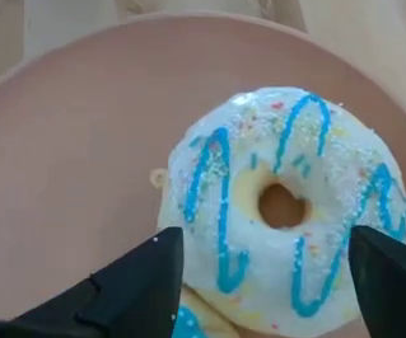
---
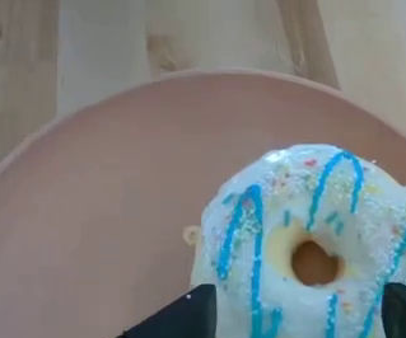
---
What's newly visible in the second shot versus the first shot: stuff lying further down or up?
Up.
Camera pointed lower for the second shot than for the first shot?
No.
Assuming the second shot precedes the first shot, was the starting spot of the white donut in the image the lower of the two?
Yes.
